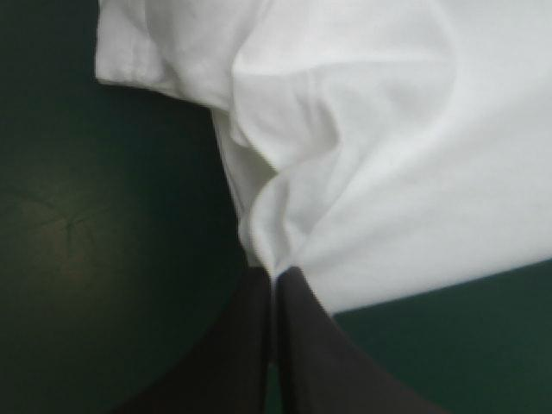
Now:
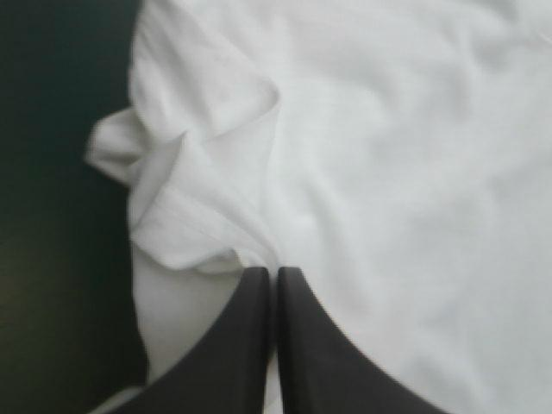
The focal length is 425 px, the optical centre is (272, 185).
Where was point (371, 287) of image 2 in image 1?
out of view
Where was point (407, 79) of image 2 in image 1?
out of view
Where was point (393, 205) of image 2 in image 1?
out of view
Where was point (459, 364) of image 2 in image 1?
out of view
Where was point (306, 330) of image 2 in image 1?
on the gripper
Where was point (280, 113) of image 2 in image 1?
out of view
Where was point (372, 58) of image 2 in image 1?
out of view
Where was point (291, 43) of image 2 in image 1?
out of view
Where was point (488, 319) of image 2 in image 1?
out of view
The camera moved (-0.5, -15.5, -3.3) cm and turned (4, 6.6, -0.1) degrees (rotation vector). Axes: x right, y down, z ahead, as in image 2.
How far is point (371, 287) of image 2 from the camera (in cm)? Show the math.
Same point in image 1: out of view, so can't triangulate
Depth ≈ 18.3 cm
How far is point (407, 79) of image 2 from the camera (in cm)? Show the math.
Same point in image 1: out of view, so can't triangulate
Depth ≈ 19.9 cm
